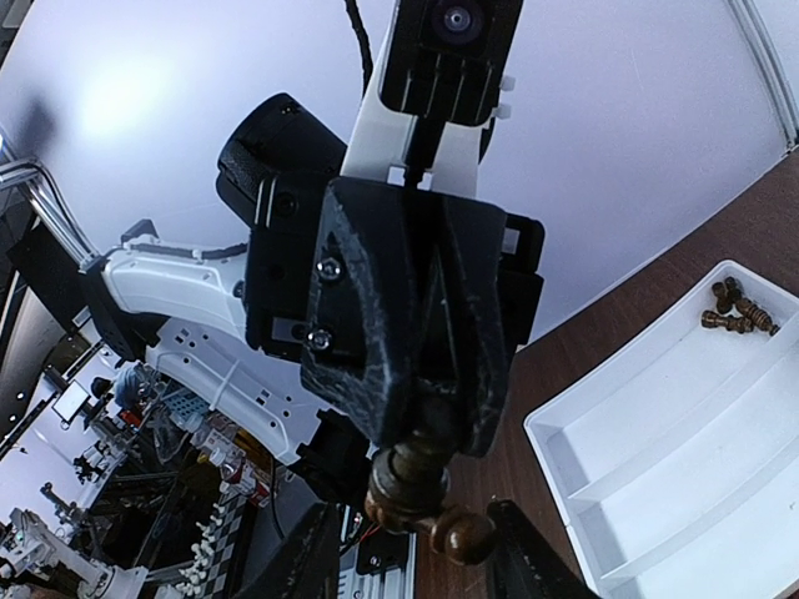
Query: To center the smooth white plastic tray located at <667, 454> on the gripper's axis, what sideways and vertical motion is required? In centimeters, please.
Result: It's 21.5 cm to the right and 15.0 cm down in the gripper's frame.
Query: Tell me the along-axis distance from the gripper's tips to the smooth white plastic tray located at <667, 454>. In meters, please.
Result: 0.151 m or so.
